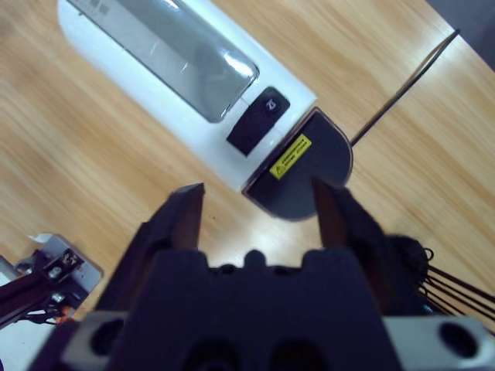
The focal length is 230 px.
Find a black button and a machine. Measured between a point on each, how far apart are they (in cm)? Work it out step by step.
Black button: pixel (259, 119), depth ≈ 15.6 cm
Machine: pixel (155, 69), depth ≈ 15.8 cm
Gap across the image ≈ 8.0 cm
Depth gap = 15.8 - 15.6 = 0.2 cm
Total distance = √(gap across the image² + depth gap²) = √(8.0² + 0.2²) = 8.0 cm
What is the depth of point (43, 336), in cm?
40.1
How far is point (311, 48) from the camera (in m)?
0.362
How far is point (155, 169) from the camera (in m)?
0.379
